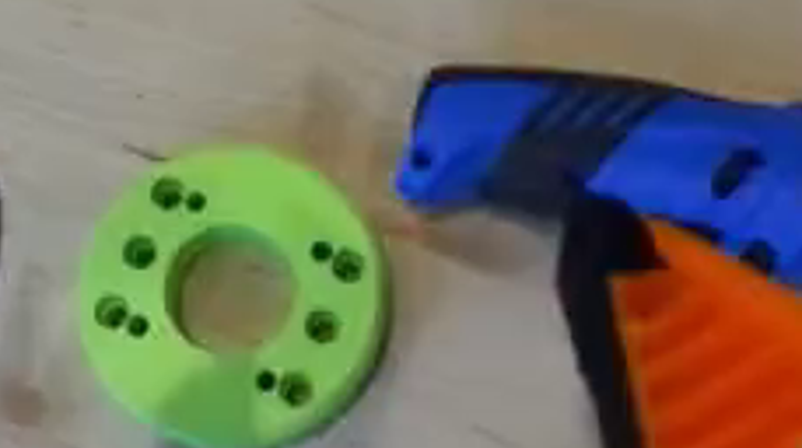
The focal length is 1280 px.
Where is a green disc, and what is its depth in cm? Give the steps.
Pixel: (229, 400)
Edge pixels: (126, 192), (346, 412)
Apparent span = sqrt((346 - 126)**2 + (412 - 192)**2) = 311 px
Physical span ~ 9.0 cm
Distance from the camera = focal length * physical span / apparent span = 1280 * 9.0 / 311 = 37.0 cm
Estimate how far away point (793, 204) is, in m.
0.33
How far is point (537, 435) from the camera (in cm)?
36.2
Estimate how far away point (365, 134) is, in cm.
39.8
